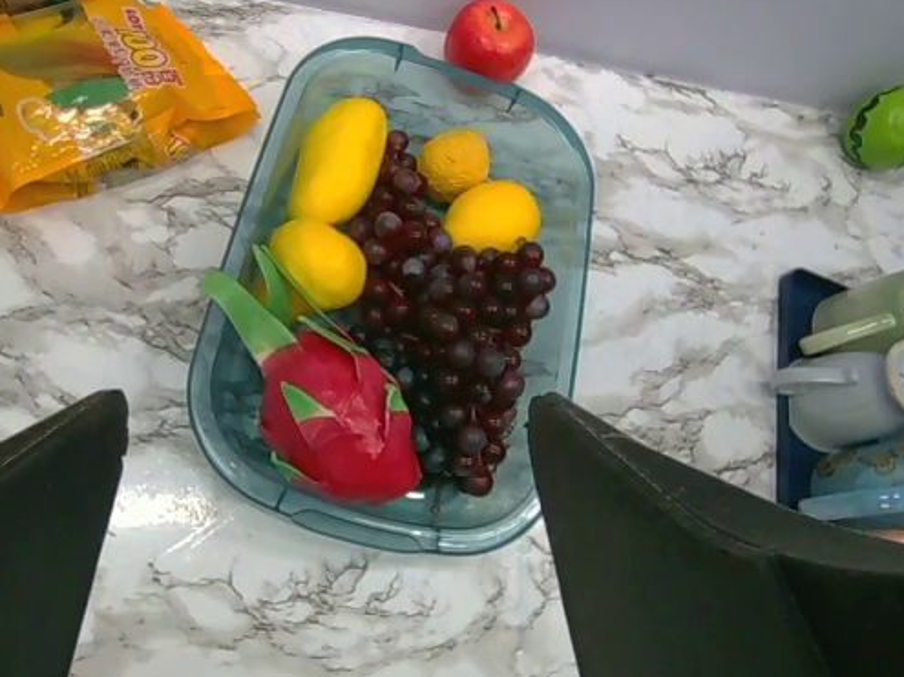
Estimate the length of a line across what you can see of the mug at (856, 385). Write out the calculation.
Real span ≈ 7.3 cm
Edges: (850, 353), (866, 440)
Span in pixels = √((866 - 850)² + (440 - 353)²) = 88 px
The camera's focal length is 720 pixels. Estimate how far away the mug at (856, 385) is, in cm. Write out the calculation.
Depth = focal length × real span / span in pixels = 720 × 7.3 / 88 = 59.7 cm
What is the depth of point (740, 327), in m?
0.653
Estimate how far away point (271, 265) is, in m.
0.483
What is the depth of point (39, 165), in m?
0.488
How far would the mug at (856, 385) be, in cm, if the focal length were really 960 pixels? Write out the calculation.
Depth = focal length × real span / span in pixels = 960 × 7.3 / 88 = 79.6 cm
